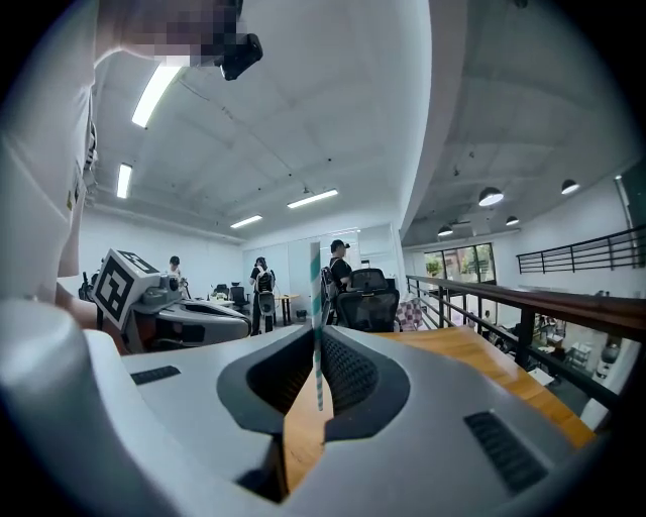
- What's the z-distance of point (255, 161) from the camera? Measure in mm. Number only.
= 2917
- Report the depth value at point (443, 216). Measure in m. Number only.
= 4.996
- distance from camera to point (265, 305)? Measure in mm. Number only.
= 3240
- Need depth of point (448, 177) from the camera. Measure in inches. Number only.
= 120.1
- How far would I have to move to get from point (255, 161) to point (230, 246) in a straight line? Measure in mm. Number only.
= 3571
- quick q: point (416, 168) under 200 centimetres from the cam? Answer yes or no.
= Yes.
